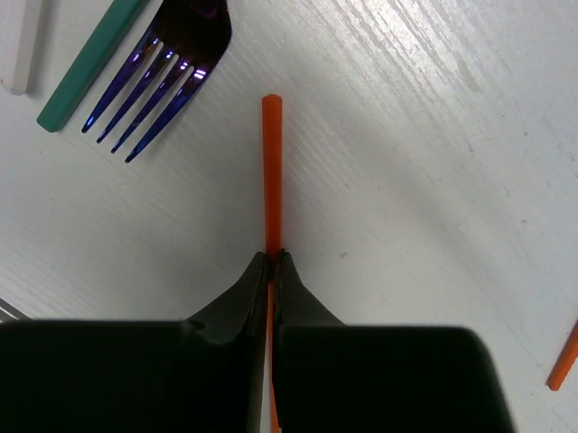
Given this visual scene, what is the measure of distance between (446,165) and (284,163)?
6.0cm

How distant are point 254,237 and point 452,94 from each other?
90 millimetres

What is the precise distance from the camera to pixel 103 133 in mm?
128

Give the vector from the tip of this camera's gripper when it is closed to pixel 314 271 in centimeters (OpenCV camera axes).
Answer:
(1.7, 0.5, 0.2)

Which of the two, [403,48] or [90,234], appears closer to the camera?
[403,48]

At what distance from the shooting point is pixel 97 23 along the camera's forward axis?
0.12 m

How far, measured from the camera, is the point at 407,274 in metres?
0.15

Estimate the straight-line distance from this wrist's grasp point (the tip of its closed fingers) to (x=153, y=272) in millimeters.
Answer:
54

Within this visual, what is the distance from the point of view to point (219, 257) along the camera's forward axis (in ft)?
0.49

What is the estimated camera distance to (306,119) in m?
0.13

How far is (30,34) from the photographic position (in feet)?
0.39

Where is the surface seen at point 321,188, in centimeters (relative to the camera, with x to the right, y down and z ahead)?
(1.2, -1.3, 13.6)

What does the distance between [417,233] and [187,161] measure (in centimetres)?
9.5

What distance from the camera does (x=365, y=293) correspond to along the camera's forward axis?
0.508ft

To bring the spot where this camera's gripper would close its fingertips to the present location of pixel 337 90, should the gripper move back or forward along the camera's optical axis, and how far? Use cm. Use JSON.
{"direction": "back", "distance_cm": 2.8}

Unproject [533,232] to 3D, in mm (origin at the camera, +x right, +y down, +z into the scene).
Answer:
(98, 4, 140)

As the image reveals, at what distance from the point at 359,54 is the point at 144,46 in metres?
0.07

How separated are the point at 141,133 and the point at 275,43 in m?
0.06

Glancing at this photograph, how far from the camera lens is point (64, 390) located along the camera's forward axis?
30mm

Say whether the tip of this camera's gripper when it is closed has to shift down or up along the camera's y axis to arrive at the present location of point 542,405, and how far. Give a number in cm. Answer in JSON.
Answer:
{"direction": "down", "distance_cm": 7.7}

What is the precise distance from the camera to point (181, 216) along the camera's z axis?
0.14 m

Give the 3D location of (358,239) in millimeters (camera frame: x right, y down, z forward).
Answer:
(28, 7, 144)

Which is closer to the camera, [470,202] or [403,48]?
[403,48]

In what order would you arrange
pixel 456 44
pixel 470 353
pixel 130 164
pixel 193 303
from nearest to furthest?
pixel 470 353 < pixel 456 44 < pixel 130 164 < pixel 193 303

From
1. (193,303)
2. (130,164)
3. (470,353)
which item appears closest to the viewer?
(470,353)

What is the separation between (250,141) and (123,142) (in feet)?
0.16
